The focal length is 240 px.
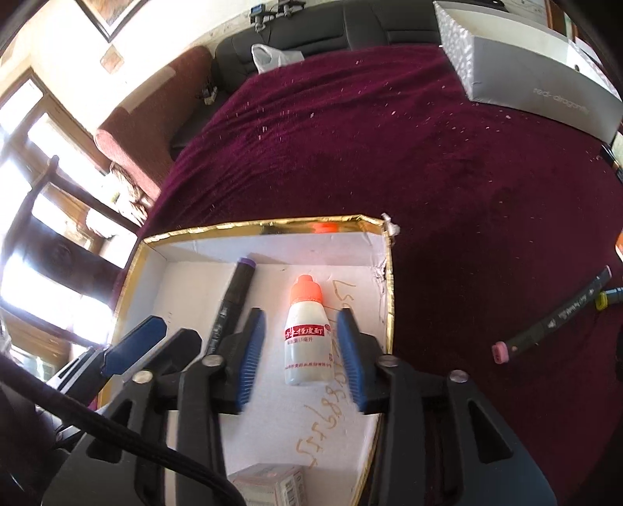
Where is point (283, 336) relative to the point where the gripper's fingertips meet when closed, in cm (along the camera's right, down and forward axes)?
(-1.2, 1.8, 2.7)

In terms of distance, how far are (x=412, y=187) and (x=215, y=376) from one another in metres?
0.18

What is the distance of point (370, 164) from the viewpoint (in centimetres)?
20.0

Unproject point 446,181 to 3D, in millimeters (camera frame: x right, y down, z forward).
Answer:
(120, -60, 162)

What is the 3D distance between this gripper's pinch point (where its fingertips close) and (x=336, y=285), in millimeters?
42

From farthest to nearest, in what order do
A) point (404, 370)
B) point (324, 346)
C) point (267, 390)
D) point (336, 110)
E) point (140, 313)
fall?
point (336, 110) > point (140, 313) > point (267, 390) > point (324, 346) > point (404, 370)

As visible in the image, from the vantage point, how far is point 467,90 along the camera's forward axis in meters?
0.19

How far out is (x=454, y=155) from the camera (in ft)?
0.56

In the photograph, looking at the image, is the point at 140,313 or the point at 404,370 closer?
the point at 404,370

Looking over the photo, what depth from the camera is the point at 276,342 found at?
0.513 ft

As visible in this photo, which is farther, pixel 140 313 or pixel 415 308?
pixel 140 313

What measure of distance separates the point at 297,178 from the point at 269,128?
12.4 centimetres

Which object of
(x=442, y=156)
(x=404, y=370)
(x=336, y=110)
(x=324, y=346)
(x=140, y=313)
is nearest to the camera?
(x=404, y=370)

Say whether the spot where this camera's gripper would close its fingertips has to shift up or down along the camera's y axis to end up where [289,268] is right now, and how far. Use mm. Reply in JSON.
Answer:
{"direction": "up", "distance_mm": 27}

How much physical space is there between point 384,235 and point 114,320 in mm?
240

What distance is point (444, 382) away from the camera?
6.6 cm

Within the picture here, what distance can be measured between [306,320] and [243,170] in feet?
0.68

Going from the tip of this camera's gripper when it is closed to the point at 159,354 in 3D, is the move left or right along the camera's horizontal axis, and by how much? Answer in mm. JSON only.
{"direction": "left", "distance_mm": 71}

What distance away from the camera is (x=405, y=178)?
0.18 meters

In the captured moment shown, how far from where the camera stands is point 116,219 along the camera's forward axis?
1.771 feet

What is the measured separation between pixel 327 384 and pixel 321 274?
0.07m

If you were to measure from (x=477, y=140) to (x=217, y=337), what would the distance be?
11.44 inches

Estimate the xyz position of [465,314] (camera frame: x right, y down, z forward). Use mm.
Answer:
(102, 36, 119)

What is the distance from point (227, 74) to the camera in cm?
108.2

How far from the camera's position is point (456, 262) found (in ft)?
0.44

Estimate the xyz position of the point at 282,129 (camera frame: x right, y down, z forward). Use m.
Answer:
(-0.022, -0.162, 0.278)

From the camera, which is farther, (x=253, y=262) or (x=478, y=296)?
(x=253, y=262)
